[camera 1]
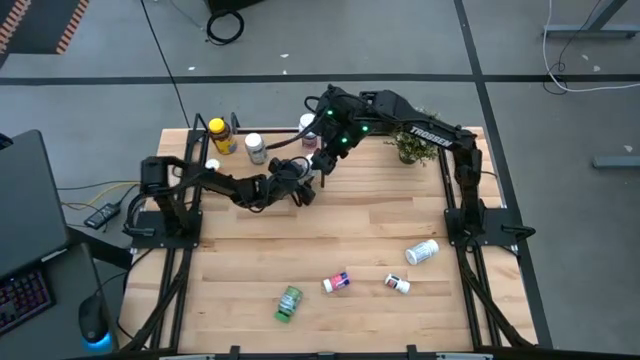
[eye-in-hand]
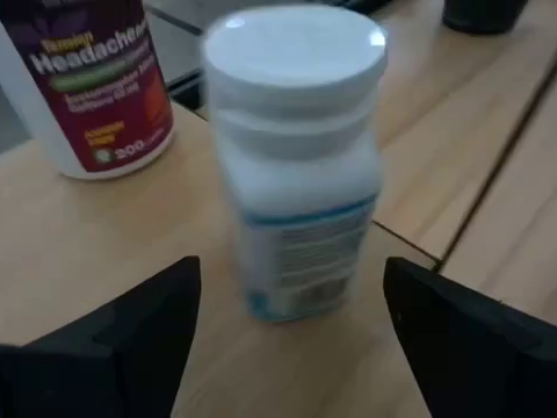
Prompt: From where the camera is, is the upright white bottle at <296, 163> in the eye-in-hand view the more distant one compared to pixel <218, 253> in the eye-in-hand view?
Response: No.

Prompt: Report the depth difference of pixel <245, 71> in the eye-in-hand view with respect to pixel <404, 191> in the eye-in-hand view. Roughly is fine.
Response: -154 millimetres.

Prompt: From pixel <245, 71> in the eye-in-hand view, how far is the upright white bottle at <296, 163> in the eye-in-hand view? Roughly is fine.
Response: 21 millimetres.

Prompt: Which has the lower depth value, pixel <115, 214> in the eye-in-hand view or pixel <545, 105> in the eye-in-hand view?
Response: Pixel <115, 214> in the eye-in-hand view.

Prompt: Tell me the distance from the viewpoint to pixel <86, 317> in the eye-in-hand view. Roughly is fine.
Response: 67 millimetres.

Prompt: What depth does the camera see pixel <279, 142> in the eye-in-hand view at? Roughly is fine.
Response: 76 millimetres.

